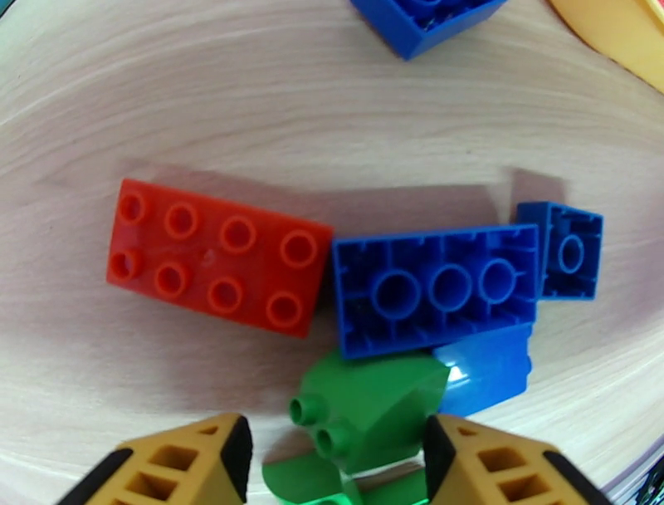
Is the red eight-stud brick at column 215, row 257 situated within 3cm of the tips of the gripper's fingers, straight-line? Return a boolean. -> False
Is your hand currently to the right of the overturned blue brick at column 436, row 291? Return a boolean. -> False
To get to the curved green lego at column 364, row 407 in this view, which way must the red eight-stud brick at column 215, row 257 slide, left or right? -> right
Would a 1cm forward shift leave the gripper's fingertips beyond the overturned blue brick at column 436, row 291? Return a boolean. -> False
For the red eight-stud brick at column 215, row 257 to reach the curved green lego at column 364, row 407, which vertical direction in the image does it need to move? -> down
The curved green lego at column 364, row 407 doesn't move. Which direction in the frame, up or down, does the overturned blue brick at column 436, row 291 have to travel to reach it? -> down
